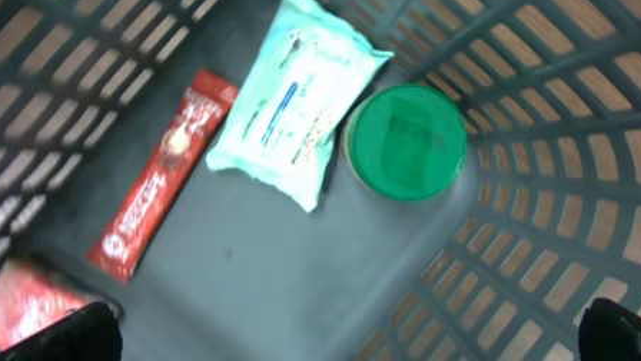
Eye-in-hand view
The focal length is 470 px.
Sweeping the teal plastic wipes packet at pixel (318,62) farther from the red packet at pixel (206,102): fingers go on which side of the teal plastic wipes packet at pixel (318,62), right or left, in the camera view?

left

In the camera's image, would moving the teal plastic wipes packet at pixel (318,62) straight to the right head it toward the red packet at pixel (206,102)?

no

